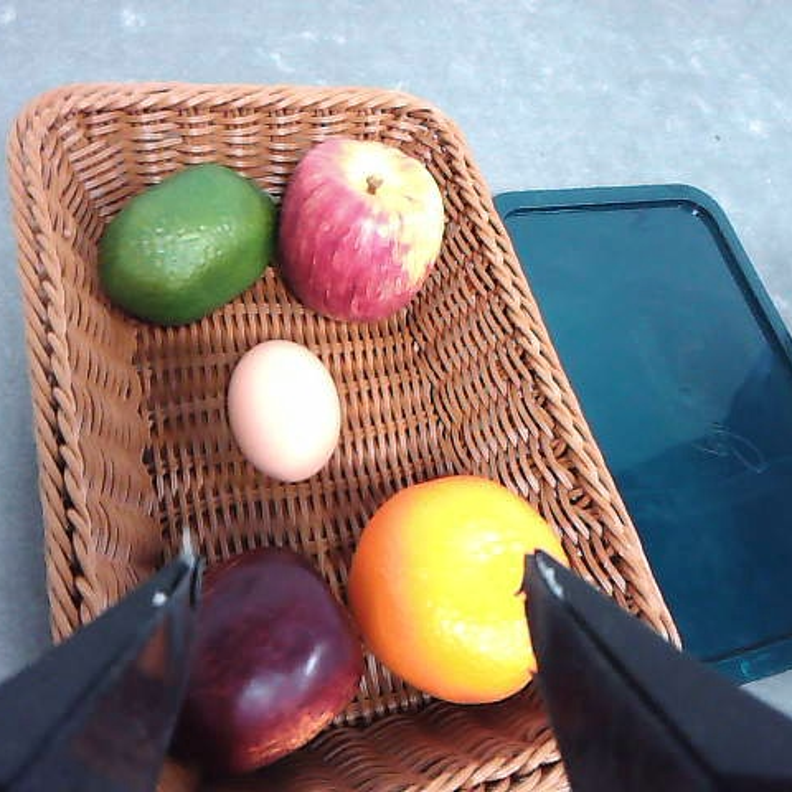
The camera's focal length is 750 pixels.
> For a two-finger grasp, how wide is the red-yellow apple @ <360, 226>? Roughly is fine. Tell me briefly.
It's about 7 centimeters across.
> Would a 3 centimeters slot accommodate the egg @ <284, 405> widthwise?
no
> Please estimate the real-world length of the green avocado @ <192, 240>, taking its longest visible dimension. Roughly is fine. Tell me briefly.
Approximately 8 centimeters.
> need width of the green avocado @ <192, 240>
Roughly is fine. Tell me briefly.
Around 5 centimeters across.
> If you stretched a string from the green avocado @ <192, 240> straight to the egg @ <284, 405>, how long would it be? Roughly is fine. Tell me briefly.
Straight line: 7 centimeters.
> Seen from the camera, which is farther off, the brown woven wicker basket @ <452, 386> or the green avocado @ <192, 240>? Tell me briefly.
The farther one is the brown woven wicker basket.
